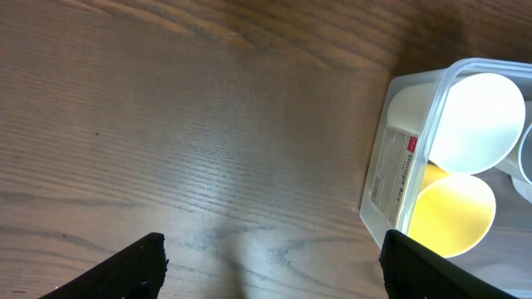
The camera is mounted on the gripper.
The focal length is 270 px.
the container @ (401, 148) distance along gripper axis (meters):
0.135
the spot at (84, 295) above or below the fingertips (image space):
below
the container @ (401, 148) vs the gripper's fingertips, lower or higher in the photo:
higher
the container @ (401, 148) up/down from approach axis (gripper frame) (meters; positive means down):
+0.027
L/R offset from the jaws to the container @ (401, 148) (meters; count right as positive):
+0.114
